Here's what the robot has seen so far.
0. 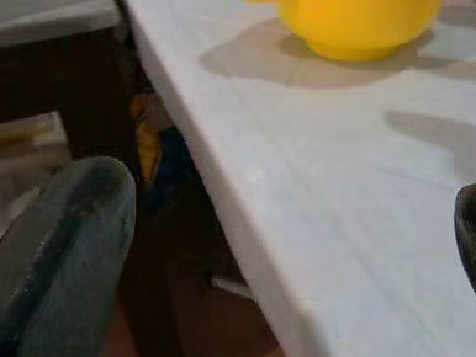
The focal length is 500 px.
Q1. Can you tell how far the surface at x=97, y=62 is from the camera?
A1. The surface at x=97, y=62 sits about 401 mm away.

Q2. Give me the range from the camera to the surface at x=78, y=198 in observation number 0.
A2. Its depth is about 81 mm.

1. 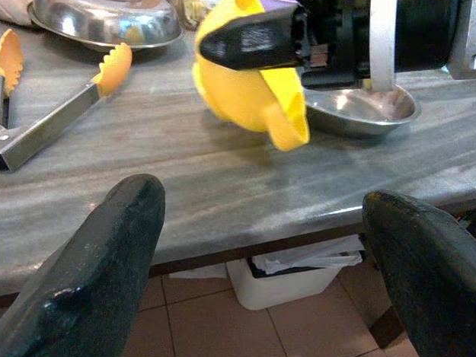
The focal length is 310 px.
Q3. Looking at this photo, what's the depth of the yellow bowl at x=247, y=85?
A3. Maybe 198 mm.

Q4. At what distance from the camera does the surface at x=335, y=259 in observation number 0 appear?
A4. Depth: 186 mm.

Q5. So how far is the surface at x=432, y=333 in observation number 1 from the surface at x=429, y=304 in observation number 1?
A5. ~6 mm

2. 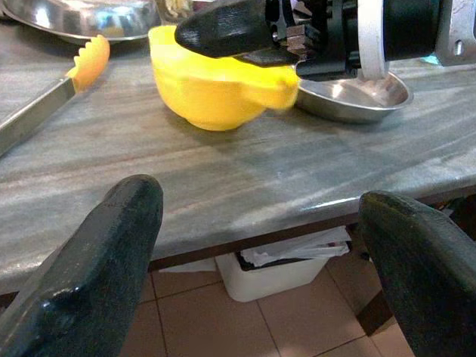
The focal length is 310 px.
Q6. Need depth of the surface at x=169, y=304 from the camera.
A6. About 851 mm from the camera.

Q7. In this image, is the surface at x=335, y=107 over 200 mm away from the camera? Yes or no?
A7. Yes.

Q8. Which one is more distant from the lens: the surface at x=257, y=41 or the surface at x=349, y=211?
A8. The surface at x=349, y=211 is more distant.

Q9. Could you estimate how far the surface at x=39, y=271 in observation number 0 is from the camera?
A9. It's 66 mm away.

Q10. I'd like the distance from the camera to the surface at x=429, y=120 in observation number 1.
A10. 345 mm or so.

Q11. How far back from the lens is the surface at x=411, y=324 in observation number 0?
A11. I'd estimate 163 mm.

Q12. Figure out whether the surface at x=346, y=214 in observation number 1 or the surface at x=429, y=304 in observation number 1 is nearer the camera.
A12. The surface at x=429, y=304 in observation number 1 is nearer the lens.

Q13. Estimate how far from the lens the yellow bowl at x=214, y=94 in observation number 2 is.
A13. I'd estimate 215 mm.

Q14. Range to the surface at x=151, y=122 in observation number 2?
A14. The surface at x=151, y=122 in observation number 2 sits about 257 mm away.

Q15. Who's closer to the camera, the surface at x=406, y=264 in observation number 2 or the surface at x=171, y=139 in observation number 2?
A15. Going with the surface at x=406, y=264 in observation number 2.

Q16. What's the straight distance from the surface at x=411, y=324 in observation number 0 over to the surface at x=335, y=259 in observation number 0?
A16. About 36 mm, straight-line.

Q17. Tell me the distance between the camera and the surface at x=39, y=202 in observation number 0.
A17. 80 mm, roughly.

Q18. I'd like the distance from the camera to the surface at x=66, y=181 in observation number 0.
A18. 87 mm from the camera.

